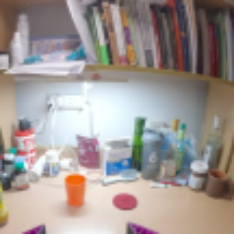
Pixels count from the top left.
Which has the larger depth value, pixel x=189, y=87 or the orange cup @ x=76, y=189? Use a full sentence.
Checking pixel x=189, y=87 against the orange cup @ x=76, y=189, the farther from the camera turns out to be pixel x=189, y=87.
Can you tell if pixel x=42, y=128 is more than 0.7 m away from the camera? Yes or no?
Yes.
